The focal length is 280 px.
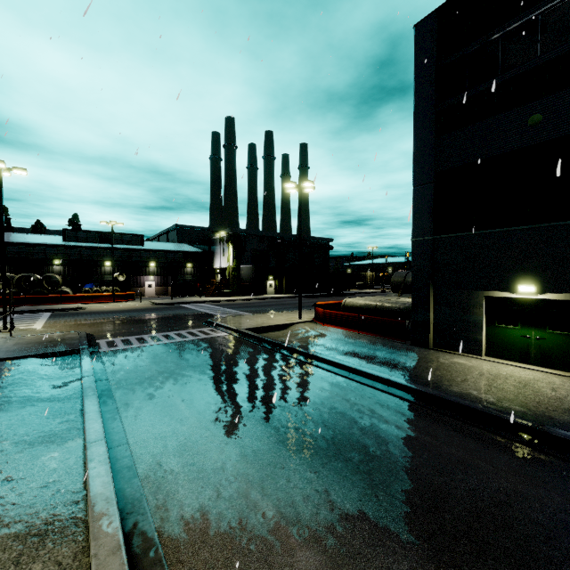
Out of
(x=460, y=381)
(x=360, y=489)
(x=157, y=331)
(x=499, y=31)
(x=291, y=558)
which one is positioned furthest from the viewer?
(x=157, y=331)

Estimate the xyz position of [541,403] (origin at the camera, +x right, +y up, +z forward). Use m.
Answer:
(7.31, -3.36, 8.11)

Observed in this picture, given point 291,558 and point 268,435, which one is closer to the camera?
point 291,558

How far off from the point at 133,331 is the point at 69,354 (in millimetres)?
5431

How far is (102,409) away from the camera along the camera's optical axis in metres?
7.34

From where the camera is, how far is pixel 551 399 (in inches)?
321

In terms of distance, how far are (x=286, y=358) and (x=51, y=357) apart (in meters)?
10.0

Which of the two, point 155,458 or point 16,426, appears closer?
point 155,458

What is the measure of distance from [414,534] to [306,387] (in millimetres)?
5168

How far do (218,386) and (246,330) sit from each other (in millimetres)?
7660

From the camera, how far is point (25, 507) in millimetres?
4387

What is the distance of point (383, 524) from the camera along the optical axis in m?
4.00

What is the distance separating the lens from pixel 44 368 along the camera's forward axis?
36.1 ft

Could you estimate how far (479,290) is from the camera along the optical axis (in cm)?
1162

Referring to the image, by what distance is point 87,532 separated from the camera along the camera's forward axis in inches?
160

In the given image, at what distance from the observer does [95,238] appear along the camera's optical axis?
4438cm

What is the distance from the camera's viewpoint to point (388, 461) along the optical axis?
535cm

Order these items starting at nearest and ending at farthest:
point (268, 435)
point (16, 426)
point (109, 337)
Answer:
1. point (268, 435)
2. point (16, 426)
3. point (109, 337)

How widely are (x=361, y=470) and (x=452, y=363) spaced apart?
771 cm

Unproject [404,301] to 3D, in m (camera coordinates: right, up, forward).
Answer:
(7.16, -0.98, 17.03)

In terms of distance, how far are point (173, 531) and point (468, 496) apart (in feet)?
14.7

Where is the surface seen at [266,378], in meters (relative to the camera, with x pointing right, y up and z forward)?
(-0.63, -3.19, 9.76)

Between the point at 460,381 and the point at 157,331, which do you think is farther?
the point at 157,331
